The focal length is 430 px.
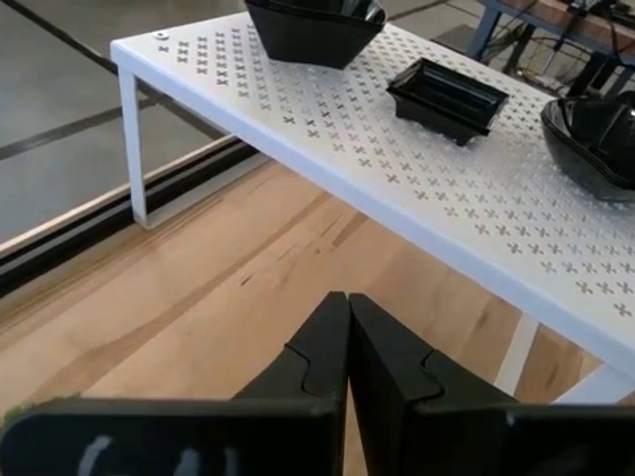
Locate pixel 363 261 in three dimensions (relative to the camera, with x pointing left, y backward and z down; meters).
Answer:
(-0.040, -0.381, 0.021)

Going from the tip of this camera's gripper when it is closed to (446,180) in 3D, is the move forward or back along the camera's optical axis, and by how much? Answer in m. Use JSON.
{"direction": "forward", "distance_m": 0.108}

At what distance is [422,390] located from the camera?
6.1 cm

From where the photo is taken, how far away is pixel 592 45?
1371 millimetres

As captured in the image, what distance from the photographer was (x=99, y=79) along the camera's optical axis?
2.015 metres

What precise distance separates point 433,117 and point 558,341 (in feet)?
0.800

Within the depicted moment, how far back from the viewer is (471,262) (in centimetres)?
18.3

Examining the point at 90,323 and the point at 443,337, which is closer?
the point at 90,323

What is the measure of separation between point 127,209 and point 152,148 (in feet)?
4.812

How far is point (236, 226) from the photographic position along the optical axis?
1.235ft

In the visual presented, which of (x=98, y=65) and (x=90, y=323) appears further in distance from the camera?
(x=98, y=65)

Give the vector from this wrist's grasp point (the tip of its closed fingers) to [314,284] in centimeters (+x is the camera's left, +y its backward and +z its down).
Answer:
(1.2, -24.1, 1.8)

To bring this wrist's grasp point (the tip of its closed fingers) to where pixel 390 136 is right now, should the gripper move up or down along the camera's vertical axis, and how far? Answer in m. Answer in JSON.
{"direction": "up", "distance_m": 0.076}

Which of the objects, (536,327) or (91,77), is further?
(91,77)

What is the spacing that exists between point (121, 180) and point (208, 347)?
1449 mm

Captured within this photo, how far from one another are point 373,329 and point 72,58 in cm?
253.4

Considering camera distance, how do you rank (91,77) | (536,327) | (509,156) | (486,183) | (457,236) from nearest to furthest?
1. (457,236)
2. (486,183)
3. (509,156)
4. (536,327)
5. (91,77)

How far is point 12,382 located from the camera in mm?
247

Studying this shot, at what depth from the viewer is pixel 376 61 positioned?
0.310 m

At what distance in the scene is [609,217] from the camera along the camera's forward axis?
225 millimetres

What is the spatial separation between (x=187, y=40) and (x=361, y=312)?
242mm

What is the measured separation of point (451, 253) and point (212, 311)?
0.189 m

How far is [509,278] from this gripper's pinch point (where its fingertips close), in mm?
97

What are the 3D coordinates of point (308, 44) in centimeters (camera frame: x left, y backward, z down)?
(0.5, -26.7, -12.0)

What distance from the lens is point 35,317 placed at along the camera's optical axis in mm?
279

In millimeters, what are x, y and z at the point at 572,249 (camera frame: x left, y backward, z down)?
(-118, -199, 5)

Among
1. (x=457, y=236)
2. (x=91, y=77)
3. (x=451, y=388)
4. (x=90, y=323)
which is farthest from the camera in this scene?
(x=91, y=77)
